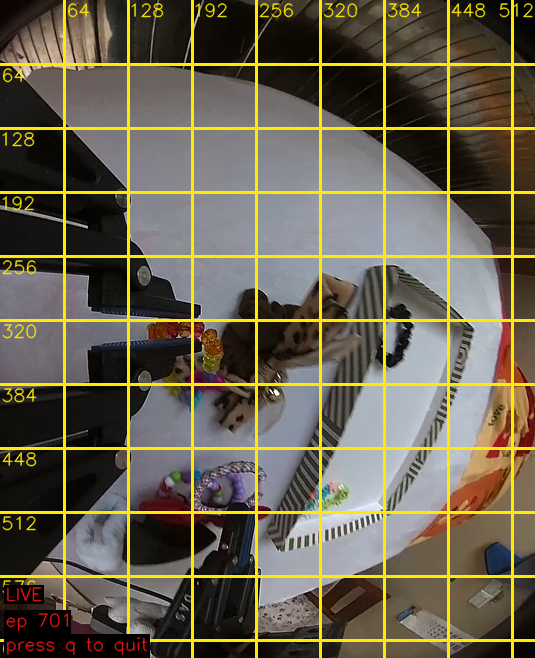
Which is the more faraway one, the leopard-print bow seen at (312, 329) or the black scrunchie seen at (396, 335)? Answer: the black scrunchie
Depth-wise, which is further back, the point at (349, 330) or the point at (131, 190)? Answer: the point at (349, 330)
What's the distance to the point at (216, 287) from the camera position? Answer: 172 millimetres
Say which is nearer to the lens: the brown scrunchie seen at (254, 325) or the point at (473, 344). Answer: the brown scrunchie seen at (254, 325)
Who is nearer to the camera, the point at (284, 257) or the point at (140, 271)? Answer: the point at (140, 271)
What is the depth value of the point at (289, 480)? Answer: 234 millimetres
